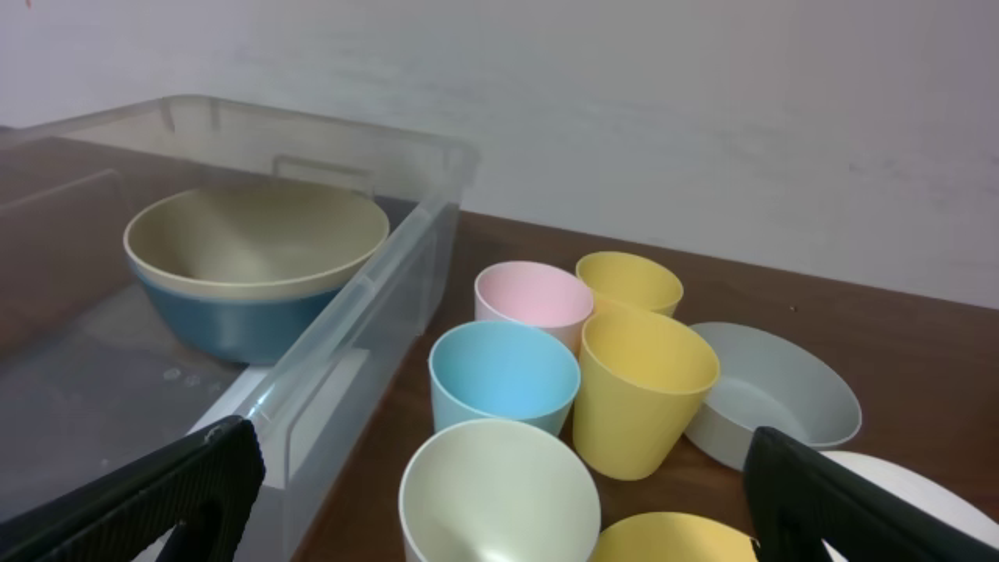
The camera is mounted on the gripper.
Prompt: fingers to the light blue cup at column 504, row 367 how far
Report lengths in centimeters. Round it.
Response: approx. 20 centimeters

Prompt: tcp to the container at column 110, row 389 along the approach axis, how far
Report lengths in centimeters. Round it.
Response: approx. 18 centimeters

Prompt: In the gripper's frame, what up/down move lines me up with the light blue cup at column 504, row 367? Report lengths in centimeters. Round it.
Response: 10 centimeters down

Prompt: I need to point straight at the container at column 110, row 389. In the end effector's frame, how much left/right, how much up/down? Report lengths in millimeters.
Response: 241 millimeters to the left, 121 millimeters down

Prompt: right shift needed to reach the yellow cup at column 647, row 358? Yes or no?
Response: yes

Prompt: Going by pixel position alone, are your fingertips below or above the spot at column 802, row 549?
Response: above

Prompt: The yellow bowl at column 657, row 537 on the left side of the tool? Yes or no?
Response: no

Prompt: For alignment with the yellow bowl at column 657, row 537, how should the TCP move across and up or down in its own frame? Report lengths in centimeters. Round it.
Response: 7 centimeters to the right, 13 centimeters down

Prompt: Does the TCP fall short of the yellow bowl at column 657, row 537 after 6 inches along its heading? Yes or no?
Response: no

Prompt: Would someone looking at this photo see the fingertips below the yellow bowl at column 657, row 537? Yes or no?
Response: no

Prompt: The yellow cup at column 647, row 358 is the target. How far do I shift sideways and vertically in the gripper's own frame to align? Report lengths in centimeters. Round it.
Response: 10 centimeters to the right, 11 centimeters down

